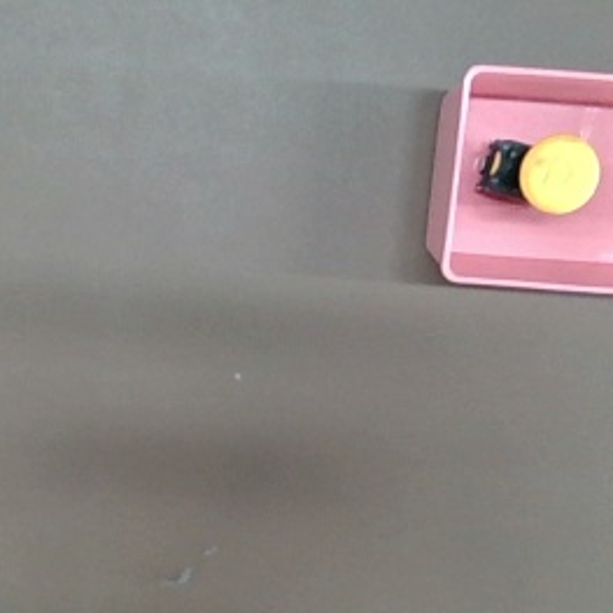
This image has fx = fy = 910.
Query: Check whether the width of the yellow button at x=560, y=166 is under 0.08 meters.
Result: Yes.
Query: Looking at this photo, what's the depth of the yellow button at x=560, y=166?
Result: 44.0 centimeters.
